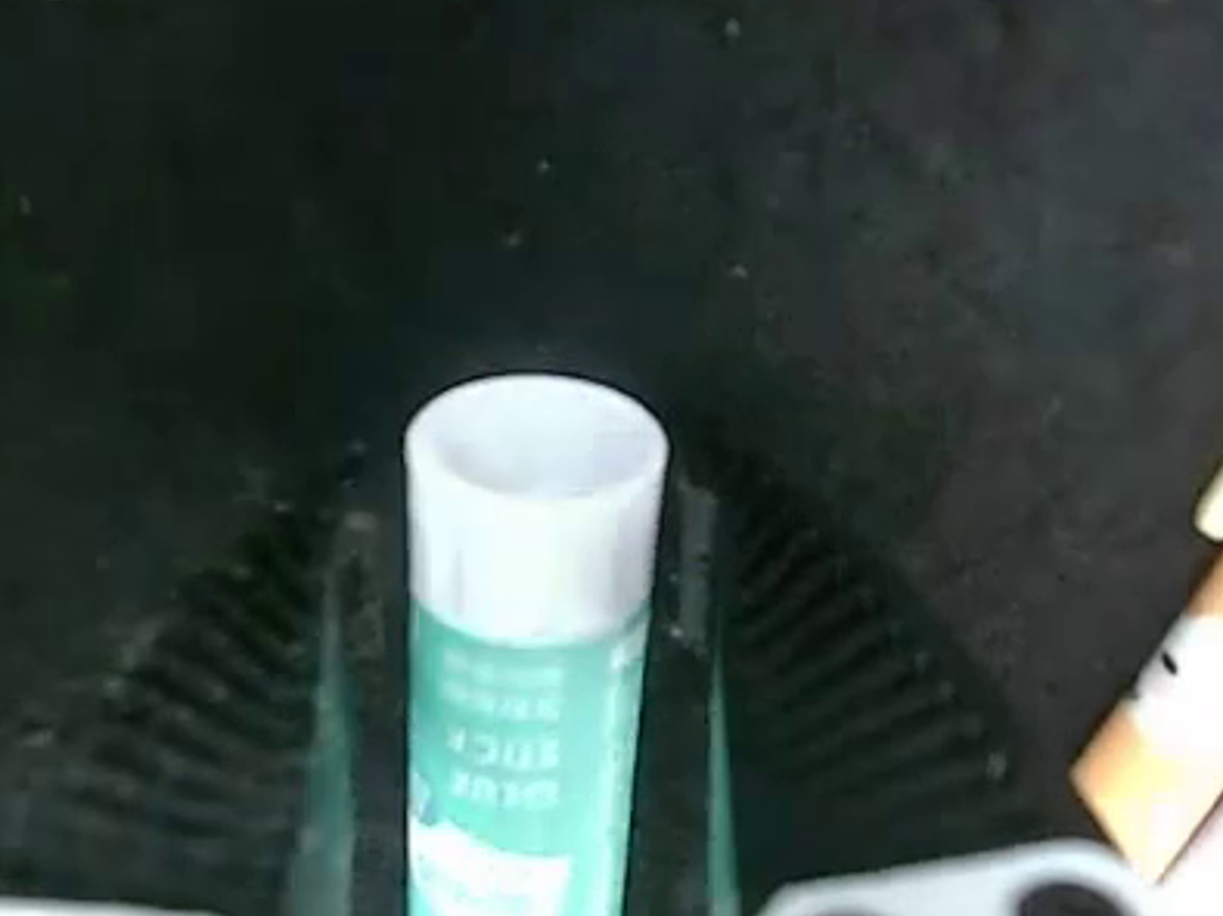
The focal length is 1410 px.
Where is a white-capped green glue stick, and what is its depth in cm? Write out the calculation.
Position in the image: (535, 470)
Opposite edges: (412, 710), (639, 711)
Apparent span = √((639 - 412)² + (711 - 710)²) = 227 px
True span ≈ 1.8 cm
Depth = focal length × true span / apparent span = 1410 × 1.8 / 227 = 11.2 cm
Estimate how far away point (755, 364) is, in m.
0.118
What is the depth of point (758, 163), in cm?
11.0
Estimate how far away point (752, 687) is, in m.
0.098
